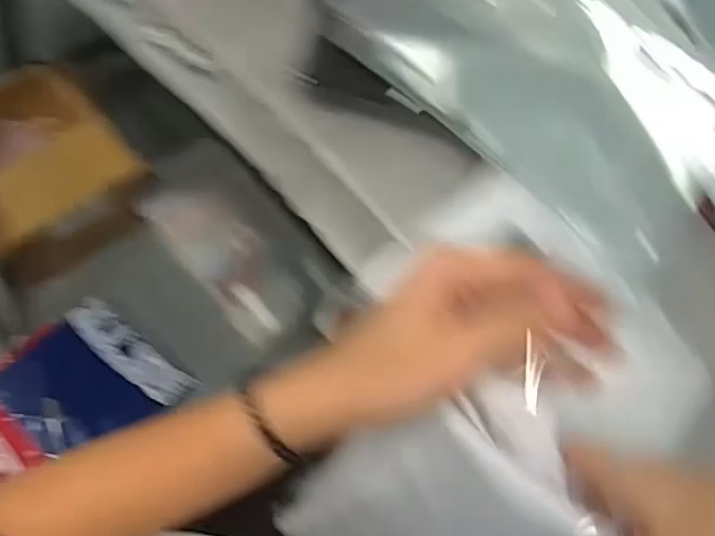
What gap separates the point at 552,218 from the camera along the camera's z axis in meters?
0.515

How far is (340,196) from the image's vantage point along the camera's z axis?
20.47 inches

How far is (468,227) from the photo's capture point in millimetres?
484

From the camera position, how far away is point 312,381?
0.900 feet

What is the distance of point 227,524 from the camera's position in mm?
451

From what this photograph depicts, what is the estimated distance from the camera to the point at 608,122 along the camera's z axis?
1.909ft

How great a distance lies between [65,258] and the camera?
1.017m

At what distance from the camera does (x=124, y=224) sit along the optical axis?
1.078 meters

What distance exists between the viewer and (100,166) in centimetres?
100.6
